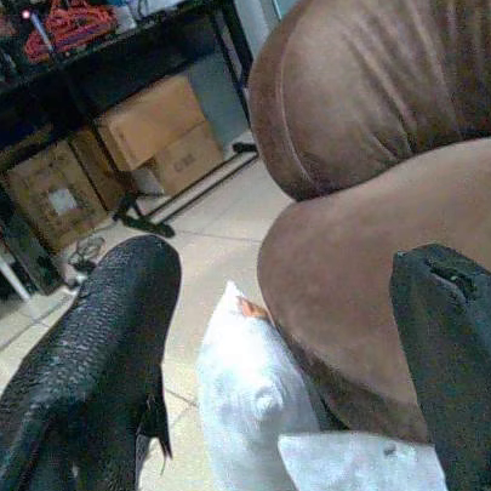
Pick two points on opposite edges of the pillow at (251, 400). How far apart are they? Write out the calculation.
Real size ≈ 14.5 cm
Endpoints: (200, 410), (313, 388)
Apparent size = √((313 − 200)² + (410 − 388)²) = 115 px
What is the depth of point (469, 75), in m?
0.757
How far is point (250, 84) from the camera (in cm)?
80.9
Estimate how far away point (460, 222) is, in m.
0.555
